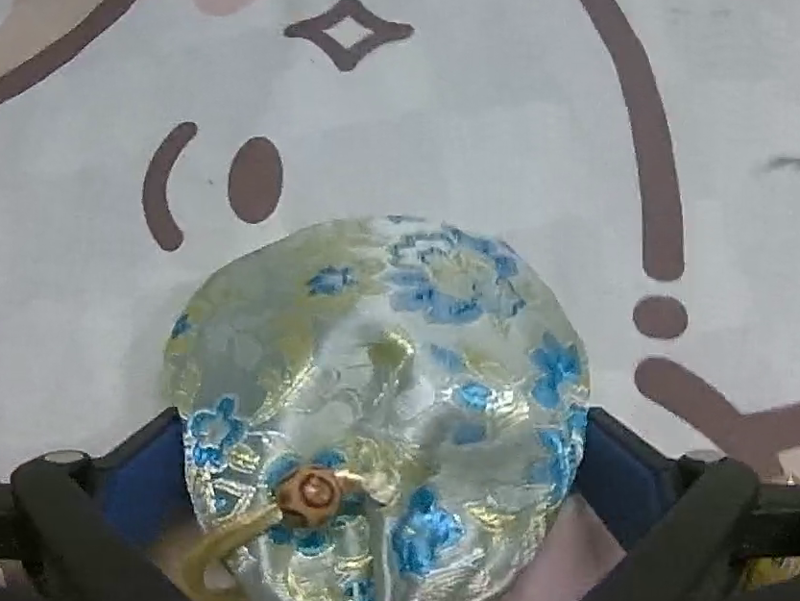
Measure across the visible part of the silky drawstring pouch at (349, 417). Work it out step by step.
Real size: about 7.1 cm
Edge pixels: (182, 417), (585, 417)
Size in the image = 585 - 182 = 403 px
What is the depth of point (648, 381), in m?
0.165
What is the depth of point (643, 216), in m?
0.185
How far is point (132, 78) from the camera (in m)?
0.206
